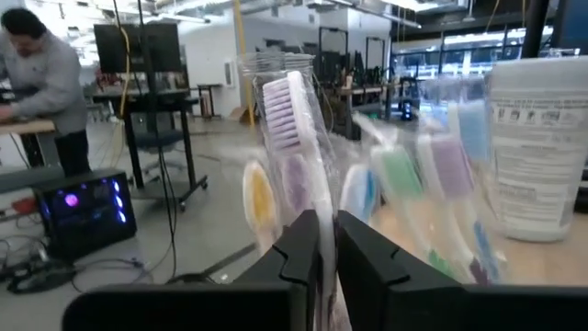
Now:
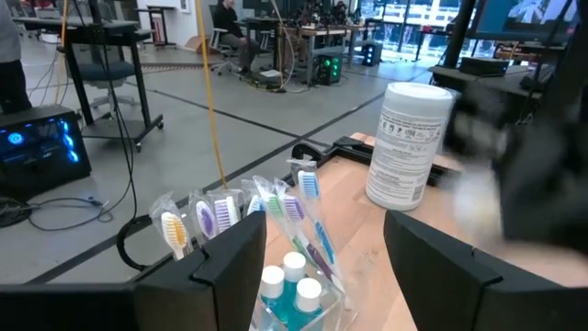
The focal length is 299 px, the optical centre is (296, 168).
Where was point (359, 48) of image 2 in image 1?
[396, 105]
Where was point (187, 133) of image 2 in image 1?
[230, 193]
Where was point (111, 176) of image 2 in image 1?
[154, 237]
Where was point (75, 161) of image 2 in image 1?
[122, 221]
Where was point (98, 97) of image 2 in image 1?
[150, 162]
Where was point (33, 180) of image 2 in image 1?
[82, 241]
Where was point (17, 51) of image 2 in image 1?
[84, 122]
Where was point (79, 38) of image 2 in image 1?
[137, 107]
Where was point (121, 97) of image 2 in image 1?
[170, 162]
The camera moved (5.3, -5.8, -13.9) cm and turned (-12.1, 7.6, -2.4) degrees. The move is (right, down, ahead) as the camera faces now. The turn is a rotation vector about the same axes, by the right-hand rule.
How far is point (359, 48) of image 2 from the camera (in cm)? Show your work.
Match in image 1: (396, 105)
Lens distortion: small
Without the rotation = (396, 105) rotated by (12.1, -7.6, 2.4) degrees = (363, 42)
Parallax in y = 42 − 48 = -6 px, too small to triangulate
Depth ≈ 585.9 cm
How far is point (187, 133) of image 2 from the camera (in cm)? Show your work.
Match in image 1: (230, 193)
Lens distortion: small
Without the rotation = (230, 193) rotated by (12.1, -7.6, 2.4) degrees = (187, 125)
Parallax in y = 125 − 133 = -8 px, too small to triangulate
Depth ≈ 289.8 cm
